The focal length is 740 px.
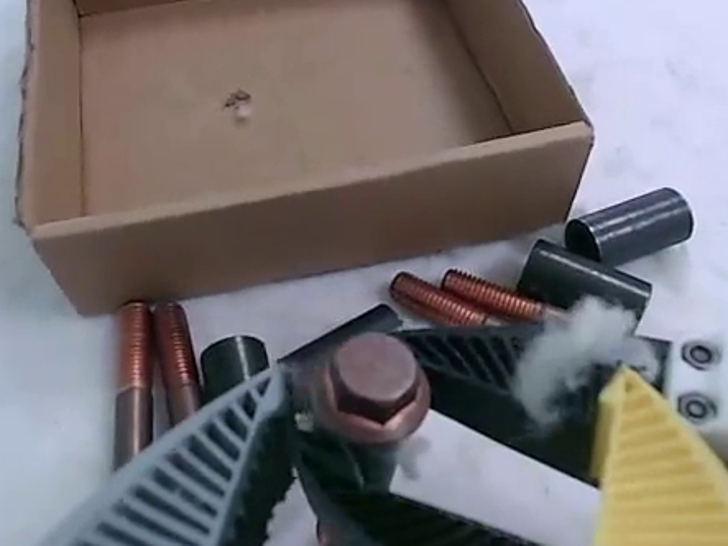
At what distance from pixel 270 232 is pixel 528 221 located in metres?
0.083

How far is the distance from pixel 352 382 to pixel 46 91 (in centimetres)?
17.2

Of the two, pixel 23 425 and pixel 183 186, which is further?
pixel 183 186

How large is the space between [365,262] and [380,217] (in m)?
0.021

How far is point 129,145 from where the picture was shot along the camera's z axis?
26.2 centimetres

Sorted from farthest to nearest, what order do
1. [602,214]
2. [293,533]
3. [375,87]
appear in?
[375,87], [602,214], [293,533]

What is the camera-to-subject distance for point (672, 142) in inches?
9.91

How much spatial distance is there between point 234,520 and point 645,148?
0.206 meters

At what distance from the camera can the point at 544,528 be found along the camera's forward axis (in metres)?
0.193

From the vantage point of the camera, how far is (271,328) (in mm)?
223

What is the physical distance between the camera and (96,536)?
0.090m

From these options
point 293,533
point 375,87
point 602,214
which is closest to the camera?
point 293,533

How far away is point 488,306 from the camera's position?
216 millimetres

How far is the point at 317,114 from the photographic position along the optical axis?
0.269 m

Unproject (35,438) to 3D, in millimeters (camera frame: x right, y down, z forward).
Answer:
(-90, 45, 203)

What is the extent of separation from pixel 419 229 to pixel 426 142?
0.158 feet

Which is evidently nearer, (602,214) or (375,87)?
(602,214)

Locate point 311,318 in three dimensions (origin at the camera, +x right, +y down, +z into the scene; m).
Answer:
(-0.016, 0.014, 0.225)

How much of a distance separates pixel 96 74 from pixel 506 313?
0.592ft

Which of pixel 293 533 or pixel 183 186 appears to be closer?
pixel 293 533

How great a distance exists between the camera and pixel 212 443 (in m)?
0.106

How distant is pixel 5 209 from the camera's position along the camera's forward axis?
0.238 metres

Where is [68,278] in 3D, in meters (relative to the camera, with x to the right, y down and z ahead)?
(-0.084, 0.002, 0.207)
